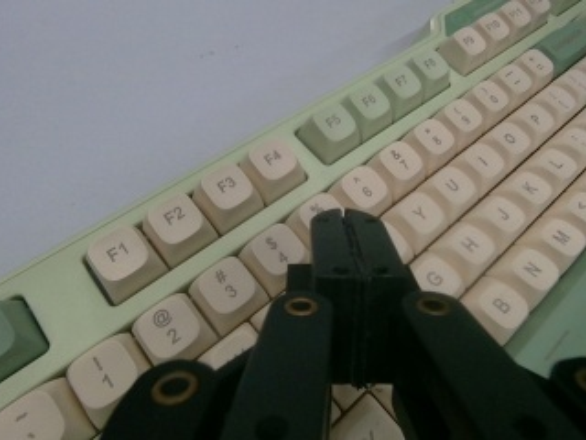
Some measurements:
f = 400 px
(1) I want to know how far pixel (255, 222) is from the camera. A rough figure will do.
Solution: 132 mm, roughly.
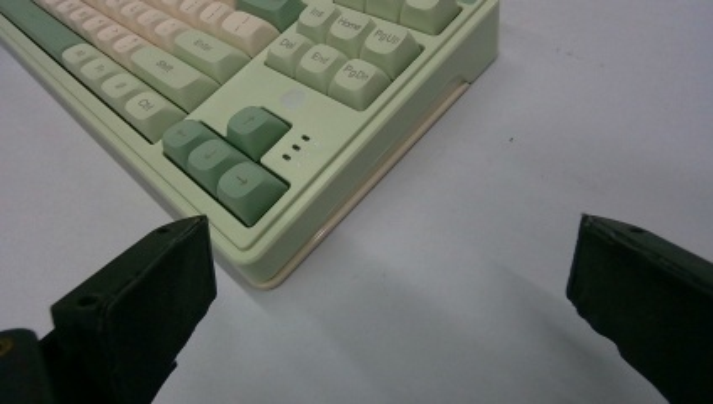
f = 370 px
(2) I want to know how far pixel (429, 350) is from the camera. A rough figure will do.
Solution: 109 mm, roughly.
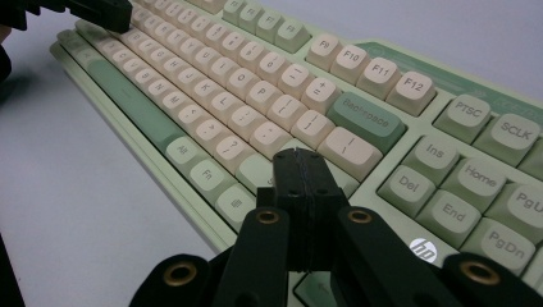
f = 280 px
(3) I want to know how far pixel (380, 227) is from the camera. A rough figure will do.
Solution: 65 mm, roughly.
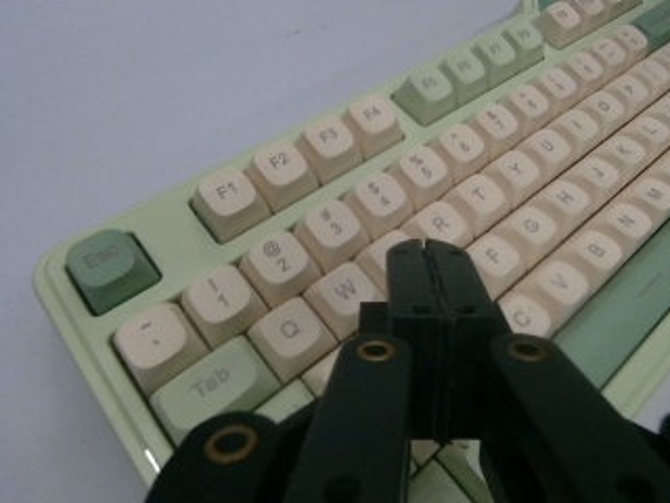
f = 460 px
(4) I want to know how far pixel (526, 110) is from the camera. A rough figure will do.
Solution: 165 mm, roughly.
